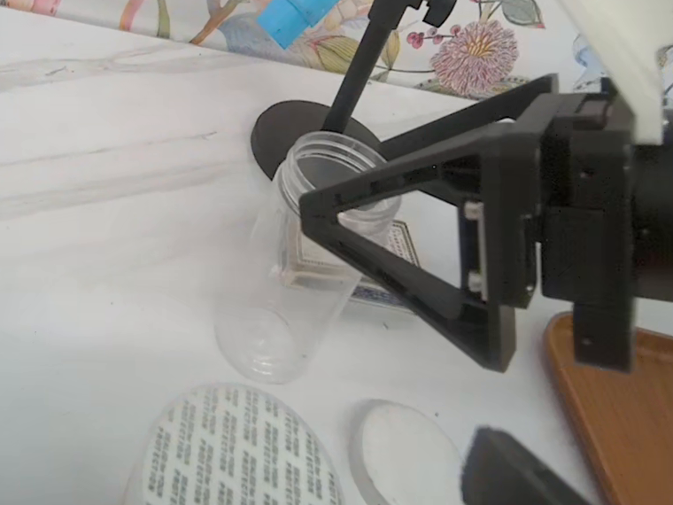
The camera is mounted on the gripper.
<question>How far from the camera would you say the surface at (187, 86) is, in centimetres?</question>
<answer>about 47.4 centimetres</answer>
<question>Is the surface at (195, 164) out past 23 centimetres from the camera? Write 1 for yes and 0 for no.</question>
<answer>1</answer>
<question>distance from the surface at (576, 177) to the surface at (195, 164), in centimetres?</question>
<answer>about 27.9 centimetres</answer>
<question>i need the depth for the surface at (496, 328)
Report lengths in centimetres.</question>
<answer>about 20.6 centimetres</answer>
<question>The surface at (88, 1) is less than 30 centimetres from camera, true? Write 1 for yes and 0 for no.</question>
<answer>0</answer>
